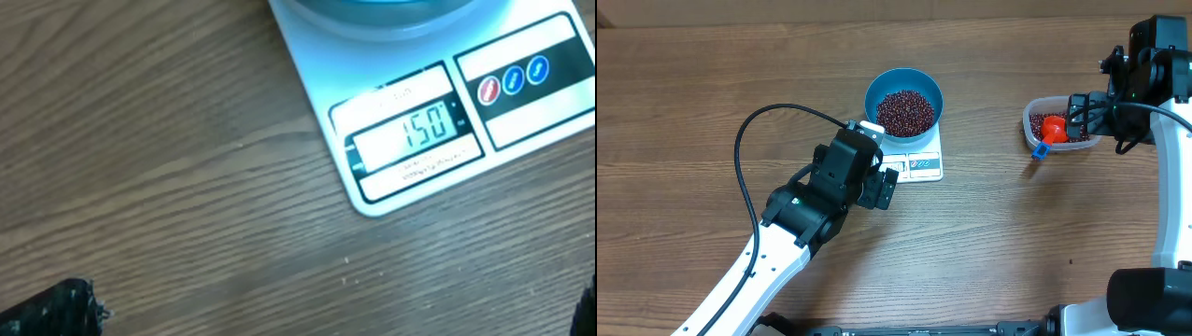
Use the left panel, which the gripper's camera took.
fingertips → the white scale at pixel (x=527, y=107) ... 203 mm
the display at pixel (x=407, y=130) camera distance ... 266 mm
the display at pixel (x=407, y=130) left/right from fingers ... 34 mm to the right
